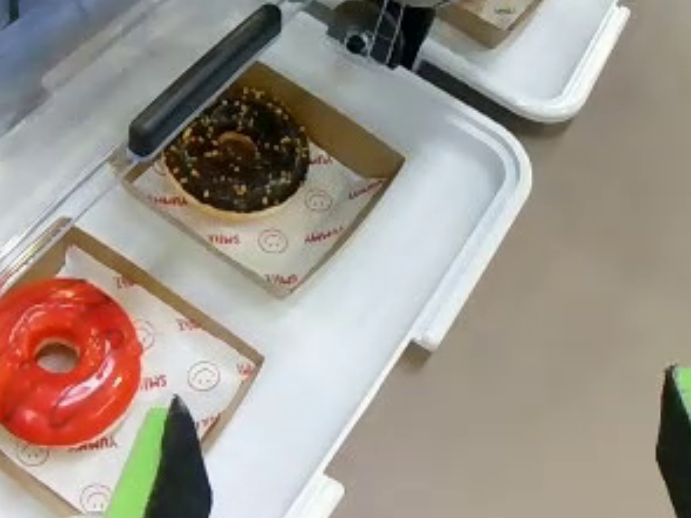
- depth reading for point (626,94) (m): 0.668
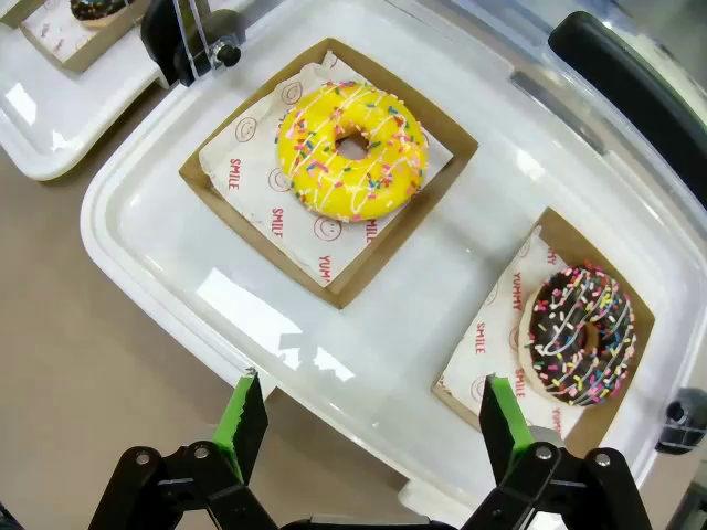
- depth reading for point (164,184) (m): 0.243
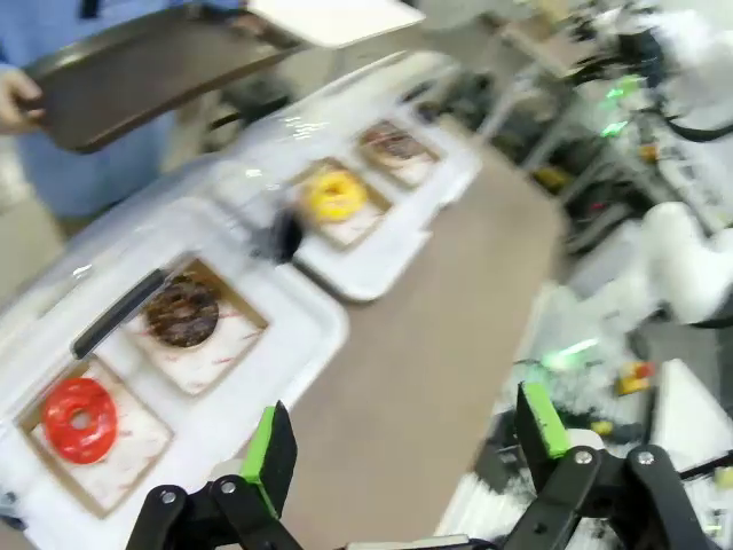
- depth reading for point (50,414) (m): 0.323
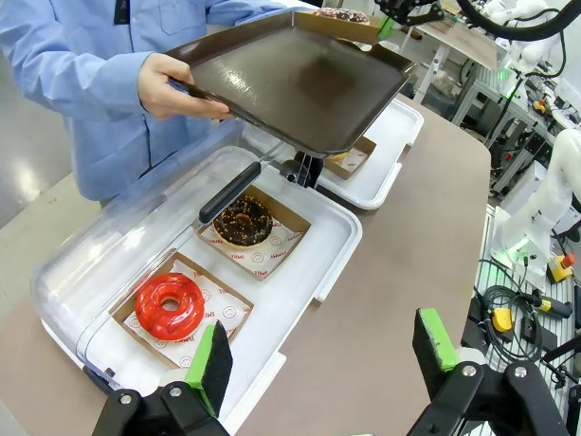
- depth reading for point (434,192) (m): 0.721
